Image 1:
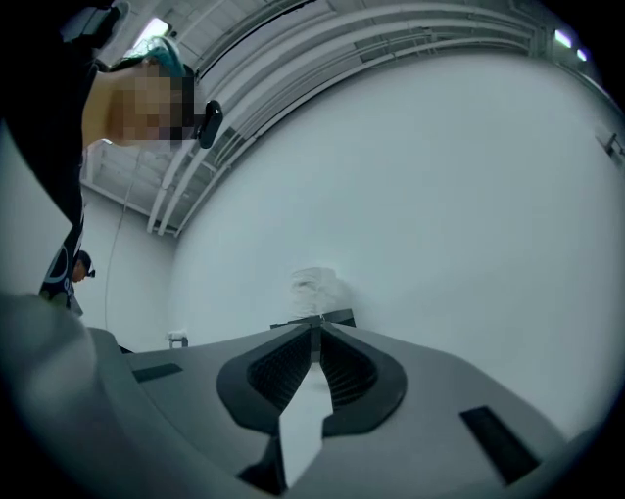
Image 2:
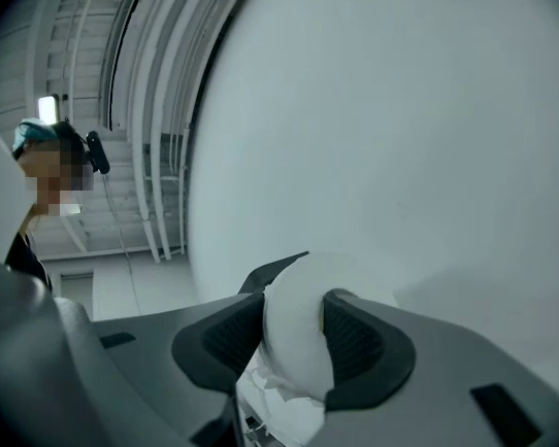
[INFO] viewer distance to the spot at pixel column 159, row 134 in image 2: 108 centimeters
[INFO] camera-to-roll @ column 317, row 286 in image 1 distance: 29 centimeters
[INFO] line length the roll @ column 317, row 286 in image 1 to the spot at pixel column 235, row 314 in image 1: 45 centimeters
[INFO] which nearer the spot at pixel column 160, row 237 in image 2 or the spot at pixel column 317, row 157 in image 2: the spot at pixel column 317, row 157 in image 2
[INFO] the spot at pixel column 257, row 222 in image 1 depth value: 66 centimeters
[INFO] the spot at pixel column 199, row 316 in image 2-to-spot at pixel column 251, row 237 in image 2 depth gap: 33 centimeters
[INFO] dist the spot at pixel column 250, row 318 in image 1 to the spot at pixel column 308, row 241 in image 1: 34 centimeters
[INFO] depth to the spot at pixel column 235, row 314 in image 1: 53 centimeters
